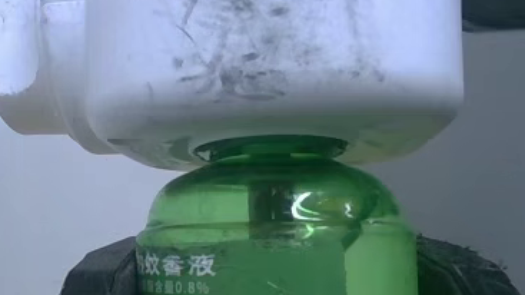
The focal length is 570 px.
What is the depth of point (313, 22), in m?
0.061
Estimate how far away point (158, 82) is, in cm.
6.3
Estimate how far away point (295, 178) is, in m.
0.073
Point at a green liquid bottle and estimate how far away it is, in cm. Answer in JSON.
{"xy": [269, 292], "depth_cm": 7.0}
